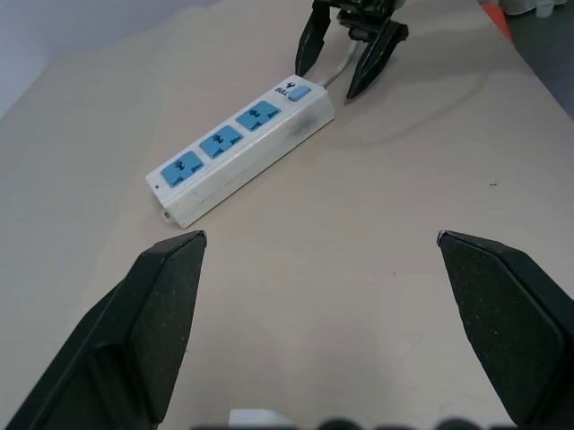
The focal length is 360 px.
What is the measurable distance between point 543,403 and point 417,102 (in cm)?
30.3

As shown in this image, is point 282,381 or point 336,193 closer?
point 282,381

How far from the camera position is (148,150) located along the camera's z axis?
42.3 centimetres

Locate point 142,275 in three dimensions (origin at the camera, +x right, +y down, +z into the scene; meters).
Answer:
(-0.029, 0.012, 0.070)

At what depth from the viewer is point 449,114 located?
0.302 metres

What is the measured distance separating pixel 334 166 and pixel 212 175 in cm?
10.6

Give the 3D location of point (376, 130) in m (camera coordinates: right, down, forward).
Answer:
(0.080, -0.078, 0.318)

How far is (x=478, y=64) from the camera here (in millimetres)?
329

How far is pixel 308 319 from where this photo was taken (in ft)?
0.744

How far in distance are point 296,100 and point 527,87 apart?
0.647 ft

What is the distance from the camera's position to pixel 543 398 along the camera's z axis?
0.063m

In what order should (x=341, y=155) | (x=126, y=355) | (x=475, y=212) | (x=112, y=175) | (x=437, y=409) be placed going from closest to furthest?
1. (x=126, y=355)
2. (x=437, y=409)
3. (x=475, y=212)
4. (x=341, y=155)
5. (x=112, y=175)

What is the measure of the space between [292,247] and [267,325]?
6.3 cm

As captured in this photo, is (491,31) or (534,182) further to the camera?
(491,31)

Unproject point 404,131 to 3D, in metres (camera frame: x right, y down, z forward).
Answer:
(0.102, -0.074, 0.307)

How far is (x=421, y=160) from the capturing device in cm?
28.1

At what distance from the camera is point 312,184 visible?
0.303 metres

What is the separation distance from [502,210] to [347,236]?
0.104 m

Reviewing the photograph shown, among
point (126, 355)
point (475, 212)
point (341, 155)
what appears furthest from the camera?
point (341, 155)

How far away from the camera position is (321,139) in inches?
13.16

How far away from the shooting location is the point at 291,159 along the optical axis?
33.1 centimetres

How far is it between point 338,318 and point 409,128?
7.07 inches

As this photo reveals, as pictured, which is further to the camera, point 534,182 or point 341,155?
point 341,155
